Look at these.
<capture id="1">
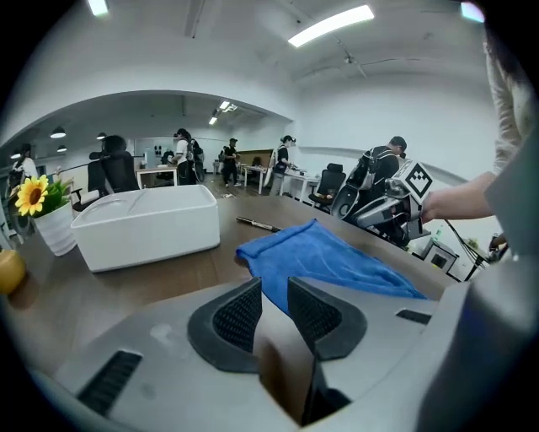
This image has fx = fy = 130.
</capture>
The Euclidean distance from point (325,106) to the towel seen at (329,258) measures 324.1cm.
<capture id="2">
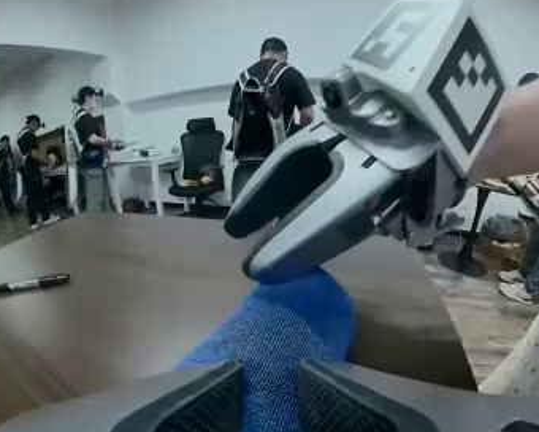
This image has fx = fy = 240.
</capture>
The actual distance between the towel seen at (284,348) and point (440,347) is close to 15.8cm.
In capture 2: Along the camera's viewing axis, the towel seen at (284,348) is 10.6cm out.
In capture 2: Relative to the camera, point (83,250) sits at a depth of 35.0cm.
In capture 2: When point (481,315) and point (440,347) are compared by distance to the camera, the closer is point (440,347).
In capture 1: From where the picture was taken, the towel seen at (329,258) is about 23.2cm away.
